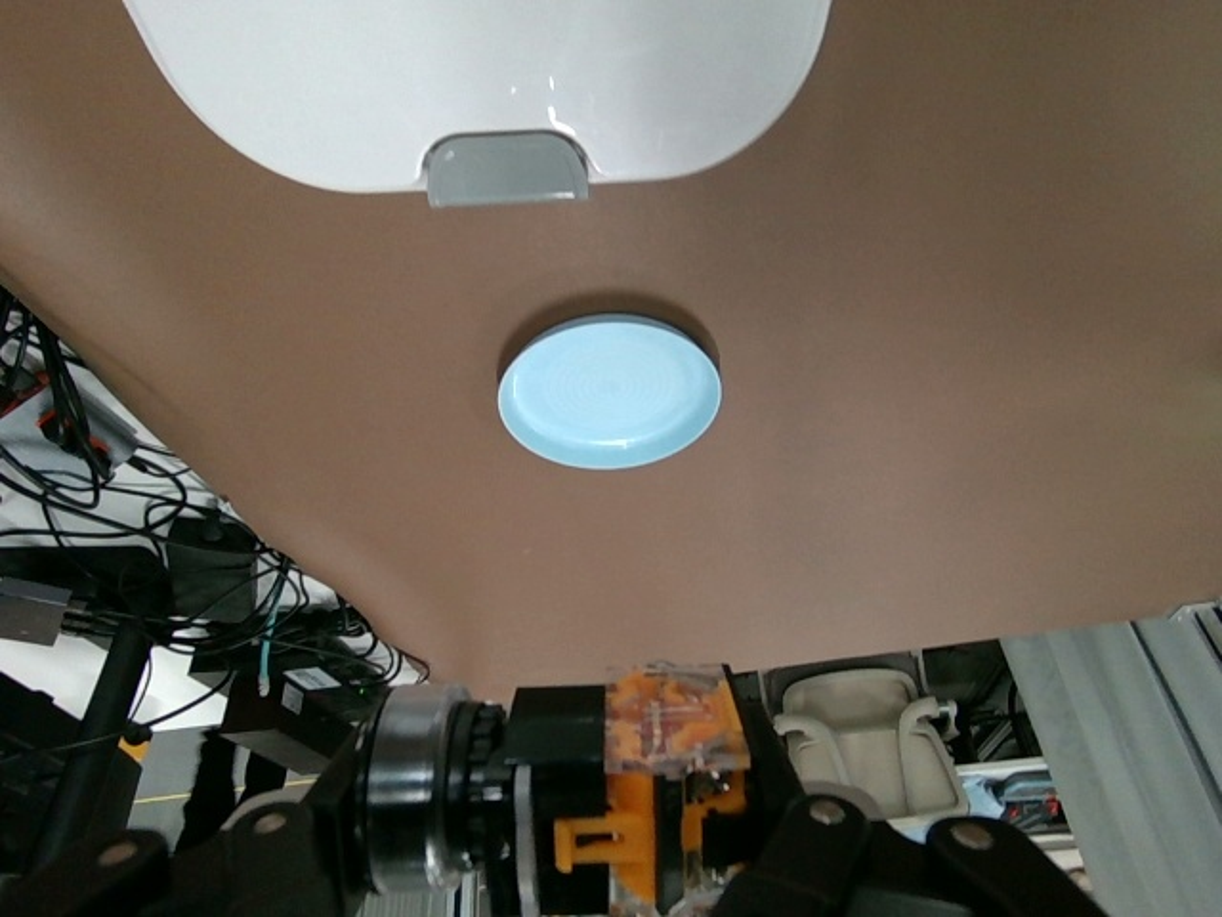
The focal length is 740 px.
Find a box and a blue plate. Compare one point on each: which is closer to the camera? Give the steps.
Box: pixel (478, 77), depth ≈ 26.4 cm
Blue plate: pixel (611, 390), depth ≈ 64.4 cm
Comparison: 26.4 < 64.4
Closer to the camera: box
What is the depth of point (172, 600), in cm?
88.0
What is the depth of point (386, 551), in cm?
85.4
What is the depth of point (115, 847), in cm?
10.2
